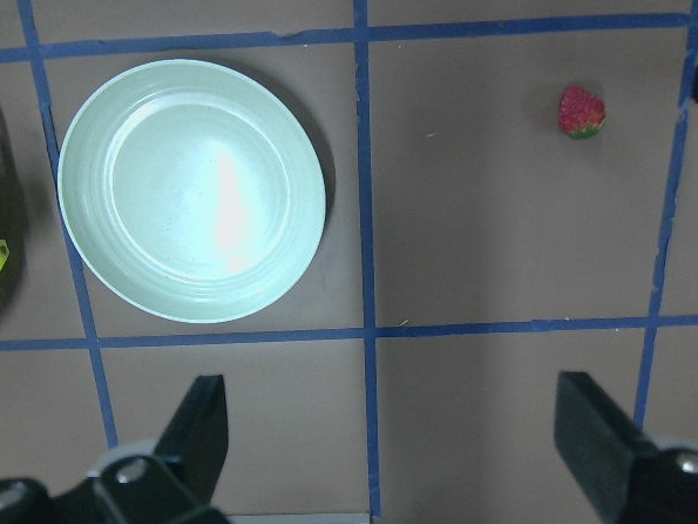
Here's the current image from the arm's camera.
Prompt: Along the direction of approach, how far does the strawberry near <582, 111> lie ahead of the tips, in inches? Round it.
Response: 10 inches from the fingertips.

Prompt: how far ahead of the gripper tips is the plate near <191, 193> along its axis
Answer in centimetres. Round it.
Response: Still 27 centimetres.

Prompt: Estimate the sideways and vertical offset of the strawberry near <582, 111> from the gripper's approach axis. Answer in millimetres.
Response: Move the gripper 145 millimetres to the right and 88 millimetres up.

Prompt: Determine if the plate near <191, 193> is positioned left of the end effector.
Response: Yes.

